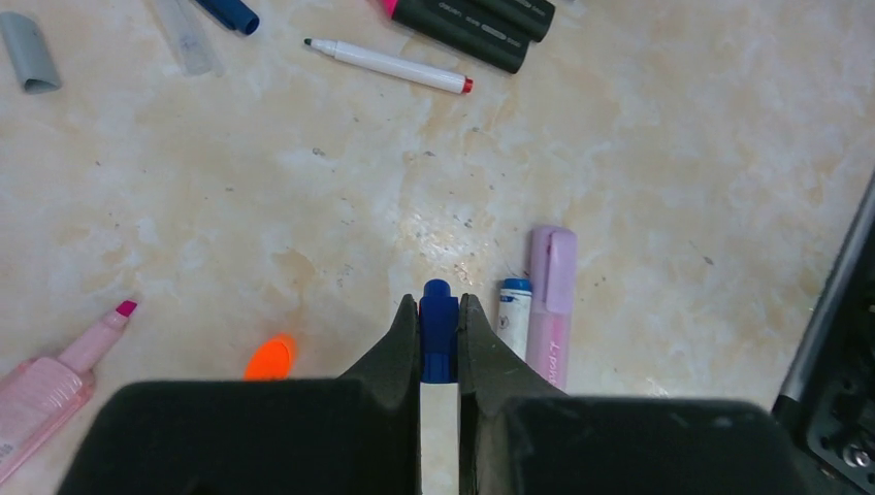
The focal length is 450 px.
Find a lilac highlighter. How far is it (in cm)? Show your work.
Pixel: (551, 270)
Opposite edges: (531, 306), (571, 308)
Size in the image = √((571 - 531)² + (308 - 306)²) = 40 px
Physical size ≈ 2.0 cm
Distance from the camera = focal length · physical size / size in the image = 450 · 2.0 / 40 = 22.5 cm
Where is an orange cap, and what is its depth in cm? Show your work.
Pixel: (271, 361)
Opposite edges: (256, 351), (289, 370)
Size in the image = √((289 - 256)² + (370 - 351)²) = 38 px
Physical size ≈ 1.5 cm
Distance from the camera = focal length · physical size / size in the image = 450 · 1.5 / 38 = 17.8 cm
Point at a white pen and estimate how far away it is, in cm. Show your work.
Pixel: (351, 54)
Opposite edges: (305, 41), (472, 87)
Size in the image = √((472 - 305)² + (87 - 41)²) = 173 px
Physical size ≈ 8.7 cm
Distance from the camera = focal length · physical size / size in the image = 450 · 8.7 / 173 = 22.6 cm
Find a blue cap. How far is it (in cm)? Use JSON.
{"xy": [439, 304], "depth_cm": 13.1}
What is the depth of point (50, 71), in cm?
18.8
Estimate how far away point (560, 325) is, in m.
0.225
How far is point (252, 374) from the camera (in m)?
0.172
